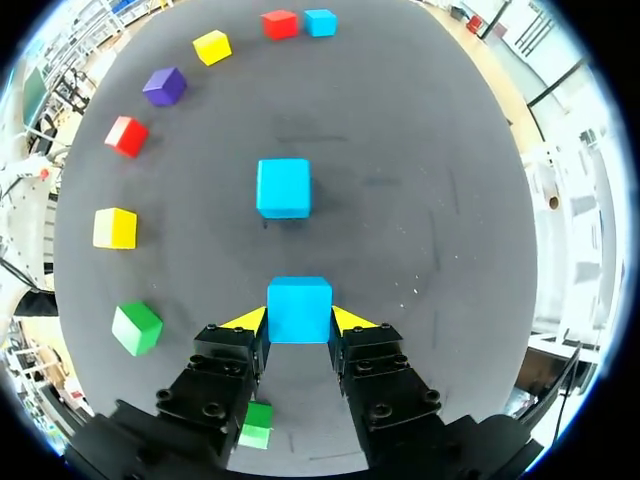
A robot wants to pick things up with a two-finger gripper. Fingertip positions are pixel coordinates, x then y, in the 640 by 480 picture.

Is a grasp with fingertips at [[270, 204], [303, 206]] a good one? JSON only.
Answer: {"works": false, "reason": "too_narrow"}

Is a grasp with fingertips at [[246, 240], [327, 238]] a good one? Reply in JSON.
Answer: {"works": false, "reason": "misses"}

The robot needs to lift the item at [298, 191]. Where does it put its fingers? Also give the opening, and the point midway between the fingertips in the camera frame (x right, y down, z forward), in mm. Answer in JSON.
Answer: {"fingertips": [[248, 195], [326, 195]], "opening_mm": 52, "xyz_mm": [-13, -25, 138]}

